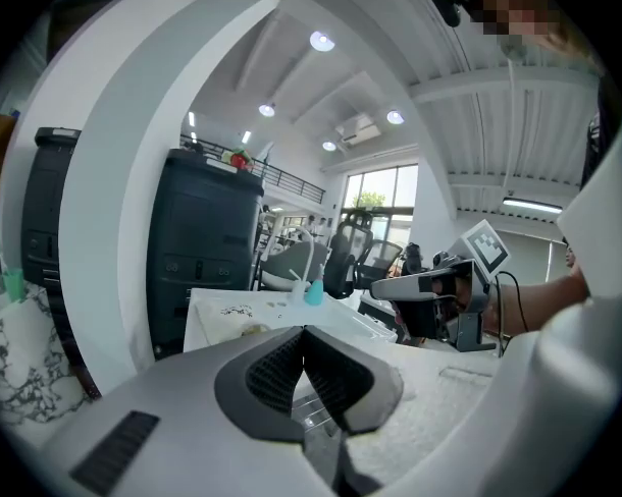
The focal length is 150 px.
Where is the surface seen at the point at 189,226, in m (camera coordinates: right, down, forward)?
(-0.512, -0.093, 0.540)

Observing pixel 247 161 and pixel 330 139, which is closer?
pixel 247 161

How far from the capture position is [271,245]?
0.626 meters

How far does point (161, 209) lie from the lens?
460mm

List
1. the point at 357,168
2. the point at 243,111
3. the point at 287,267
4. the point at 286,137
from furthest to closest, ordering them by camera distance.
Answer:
the point at 357,168 → the point at 286,137 → the point at 243,111 → the point at 287,267

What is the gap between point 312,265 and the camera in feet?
3.177

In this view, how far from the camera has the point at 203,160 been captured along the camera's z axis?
48.0 centimetres

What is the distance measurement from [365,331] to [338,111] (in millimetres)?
6398

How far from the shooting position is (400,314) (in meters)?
0.195

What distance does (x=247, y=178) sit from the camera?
62.8 cm

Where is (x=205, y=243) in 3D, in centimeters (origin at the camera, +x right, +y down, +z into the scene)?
(-46.4, -2.0, 59.6)

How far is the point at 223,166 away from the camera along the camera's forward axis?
53.7cm

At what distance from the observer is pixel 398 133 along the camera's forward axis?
13.841ft

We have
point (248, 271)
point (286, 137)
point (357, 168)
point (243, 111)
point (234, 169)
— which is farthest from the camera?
point (357, 168)

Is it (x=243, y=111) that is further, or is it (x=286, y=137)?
(x=286, y=137)

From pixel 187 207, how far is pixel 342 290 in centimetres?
130.4

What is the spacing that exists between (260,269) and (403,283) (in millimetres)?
968

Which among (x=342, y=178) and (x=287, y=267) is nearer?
(x=287, y=267)

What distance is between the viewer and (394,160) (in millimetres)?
4935

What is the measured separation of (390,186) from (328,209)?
296.5 cm

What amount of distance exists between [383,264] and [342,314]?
1.279m

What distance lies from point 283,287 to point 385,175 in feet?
20.931

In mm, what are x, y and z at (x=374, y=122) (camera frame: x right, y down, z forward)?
(2267, -4371, 4291)
